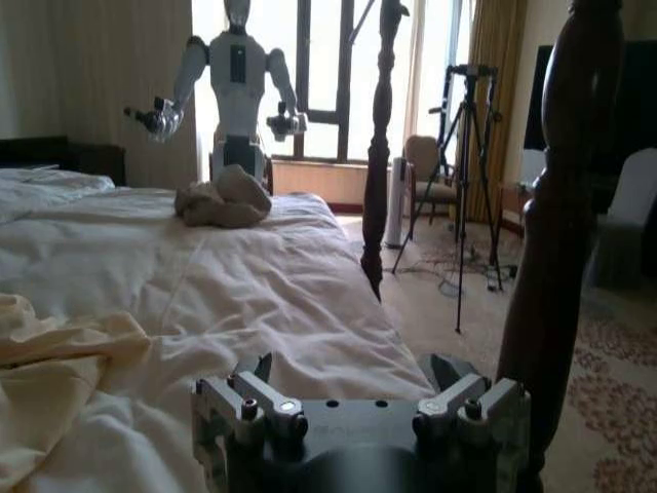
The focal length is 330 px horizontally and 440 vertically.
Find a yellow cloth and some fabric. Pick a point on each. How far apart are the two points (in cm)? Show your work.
Yellow cloth: at (53, 362), depth ≈ 41.7 cm
Fabric: at (244, 197), depth ≈ 126.1 cm
Offset in the image plane ≈ 26.0 cm
Depth offset = 126.1 − 41.7 = 84.4 cm
Distance = √(offset in the image plane² + depth offset²) = √(26.0² + 84.4²) = 88.3 cm
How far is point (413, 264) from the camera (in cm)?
295.1
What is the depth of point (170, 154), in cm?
322.9
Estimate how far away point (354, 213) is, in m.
4.56
